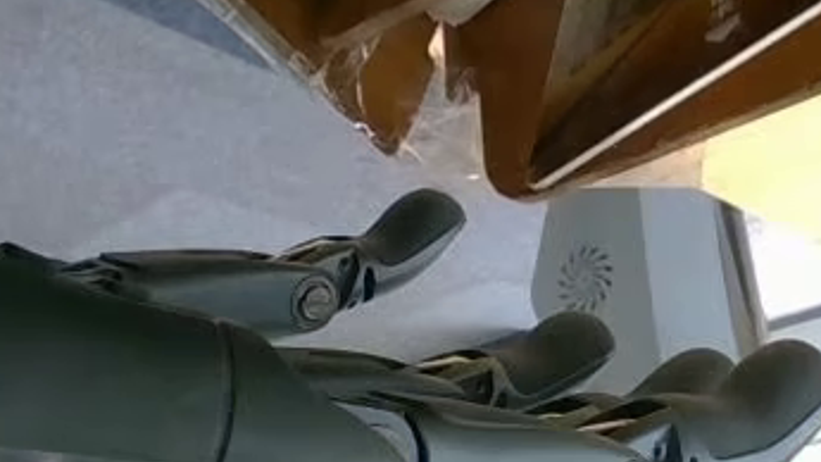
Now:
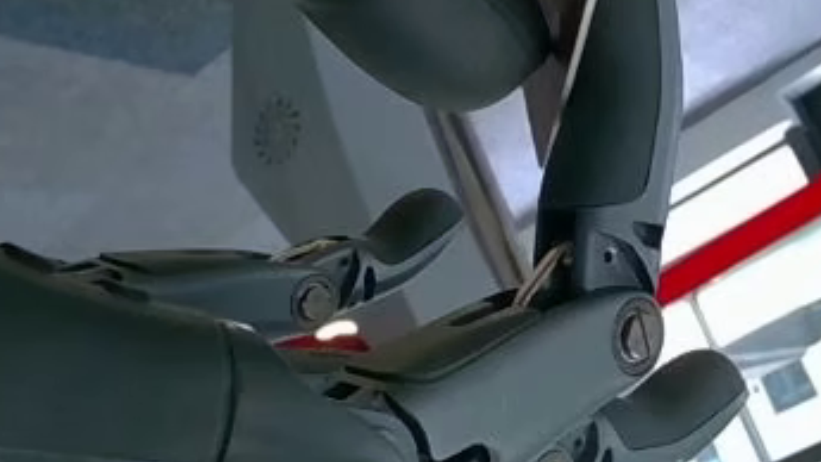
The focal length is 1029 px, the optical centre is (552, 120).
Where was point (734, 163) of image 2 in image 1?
out of view
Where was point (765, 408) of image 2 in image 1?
out of view
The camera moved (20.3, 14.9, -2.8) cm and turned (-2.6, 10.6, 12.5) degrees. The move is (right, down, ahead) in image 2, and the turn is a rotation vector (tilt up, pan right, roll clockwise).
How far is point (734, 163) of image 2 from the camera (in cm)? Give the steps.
In image 1: out of view, so can't triangulate
Estimated depth ≈ 385.5 cm
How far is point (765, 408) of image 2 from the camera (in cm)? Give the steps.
In image 1: out of view, so can't triangulate
Estimated depth ≈ 375.2 cm
